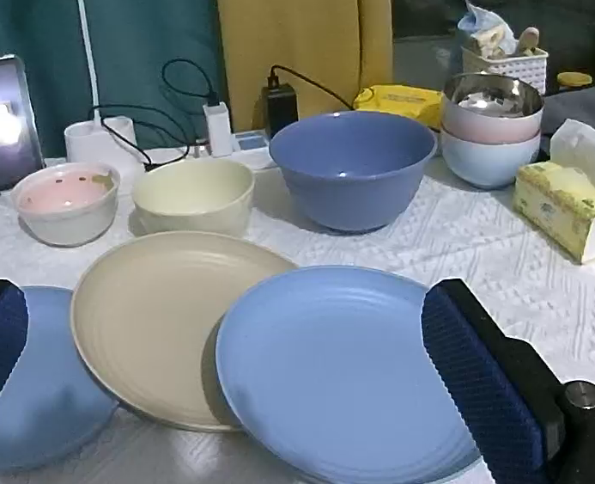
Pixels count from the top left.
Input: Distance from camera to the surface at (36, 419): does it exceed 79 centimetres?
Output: No.
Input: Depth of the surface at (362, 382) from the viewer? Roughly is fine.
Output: Its depth is about 35 centimetres.
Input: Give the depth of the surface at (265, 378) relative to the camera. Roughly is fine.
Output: It's 34 centimetres away.
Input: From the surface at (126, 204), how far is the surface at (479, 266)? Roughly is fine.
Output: Roughly 40 centimetres.
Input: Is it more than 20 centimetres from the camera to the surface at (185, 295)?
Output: Yes.
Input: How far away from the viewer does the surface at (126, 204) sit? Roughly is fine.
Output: 60 centimetres, roughly.
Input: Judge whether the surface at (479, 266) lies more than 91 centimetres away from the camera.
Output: No.
